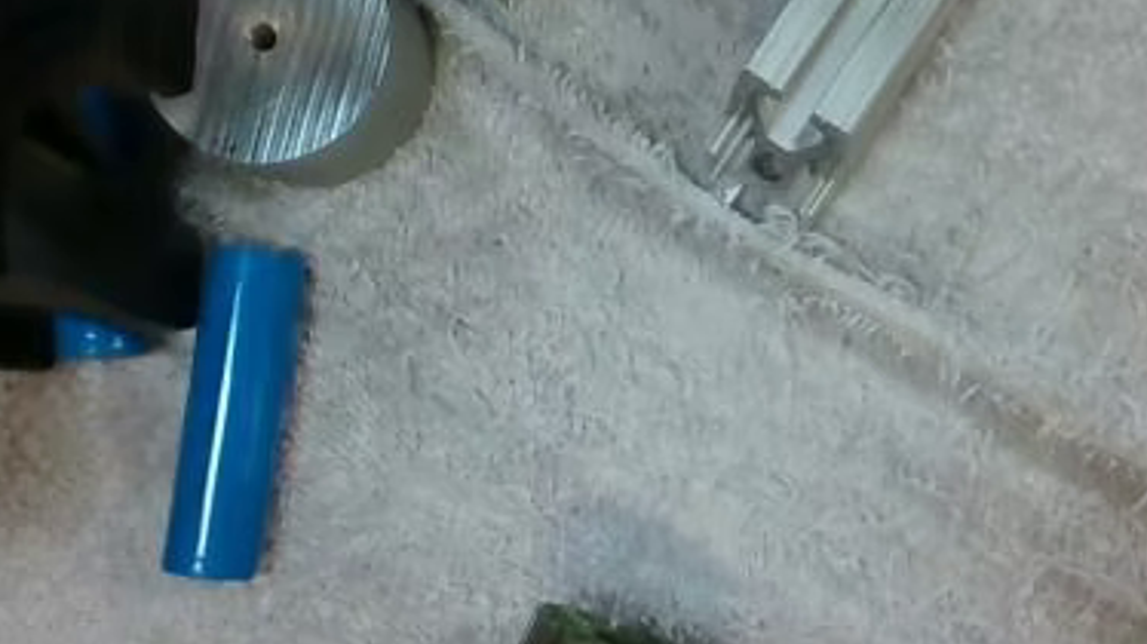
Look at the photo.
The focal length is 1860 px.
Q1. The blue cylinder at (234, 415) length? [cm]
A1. 6.3

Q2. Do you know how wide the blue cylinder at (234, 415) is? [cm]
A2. 1.8

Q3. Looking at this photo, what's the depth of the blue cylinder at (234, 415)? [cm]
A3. 35.4

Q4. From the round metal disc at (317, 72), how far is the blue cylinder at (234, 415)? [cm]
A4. 6.7

